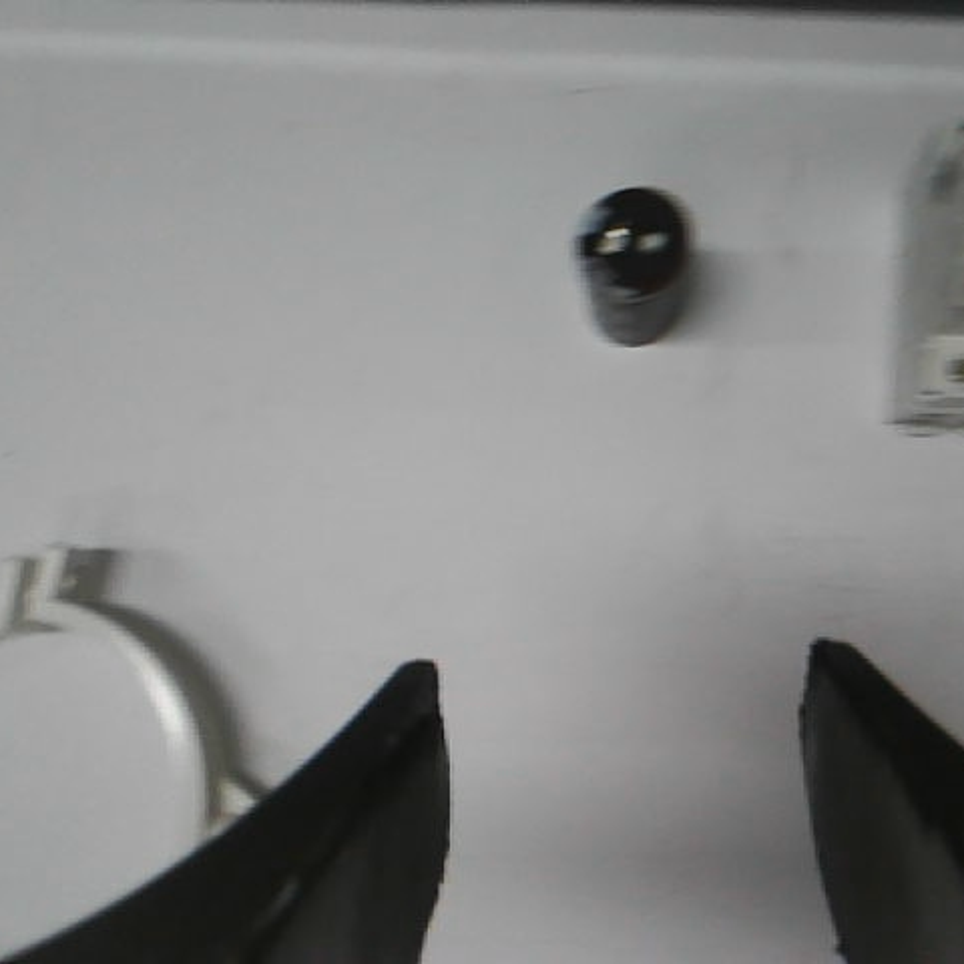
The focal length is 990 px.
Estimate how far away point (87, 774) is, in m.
0.286
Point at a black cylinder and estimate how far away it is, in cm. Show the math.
Pixel: (635, 235)
Edges: (587, 279), (690, 251)
Span in the image = sqrt((690 - 587)^2 + (279 - 251)^2) = 107 px
True span ≈ 2.8 cm
Distance = focal length * true span / span in the image = 990 * 2.8 / 107 = 25.9 cm
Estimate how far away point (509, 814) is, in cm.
28.0
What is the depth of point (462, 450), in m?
0.299
